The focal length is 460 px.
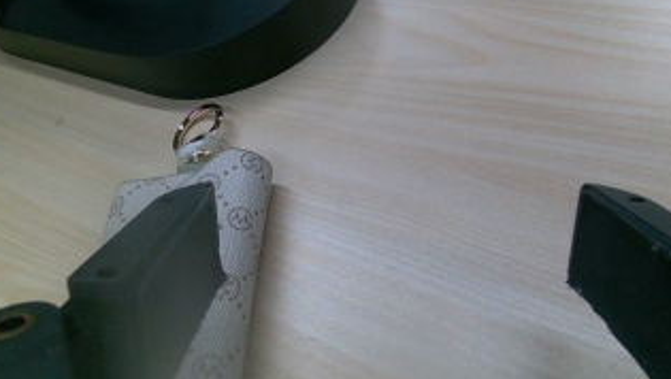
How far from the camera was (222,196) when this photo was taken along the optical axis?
0.162 metres

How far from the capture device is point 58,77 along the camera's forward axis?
0.909 feet

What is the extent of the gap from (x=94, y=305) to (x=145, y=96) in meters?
0.201

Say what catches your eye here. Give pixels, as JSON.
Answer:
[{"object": "metal ring", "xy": [199, 116]}]

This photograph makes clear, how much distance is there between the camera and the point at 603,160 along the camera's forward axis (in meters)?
0.155

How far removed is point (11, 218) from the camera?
224mm

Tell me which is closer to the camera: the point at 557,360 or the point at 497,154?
the point at 557,360

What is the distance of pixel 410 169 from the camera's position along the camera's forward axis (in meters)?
0.175

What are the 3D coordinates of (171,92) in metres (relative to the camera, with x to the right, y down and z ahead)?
(-0.081, -0.048, 0.230)

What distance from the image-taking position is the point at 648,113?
0.159 metres

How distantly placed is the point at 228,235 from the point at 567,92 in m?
0.136

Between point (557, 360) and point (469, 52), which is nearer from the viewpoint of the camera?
point (557, 360)

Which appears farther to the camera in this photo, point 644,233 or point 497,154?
point 497,154

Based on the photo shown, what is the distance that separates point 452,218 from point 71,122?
0.682 feet

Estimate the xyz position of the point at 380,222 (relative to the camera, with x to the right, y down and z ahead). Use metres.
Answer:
(0.016, 0.012, 0.168)

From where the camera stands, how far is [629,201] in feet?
0.278

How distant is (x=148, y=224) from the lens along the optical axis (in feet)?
0.265

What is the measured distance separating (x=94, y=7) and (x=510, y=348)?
0.321 m
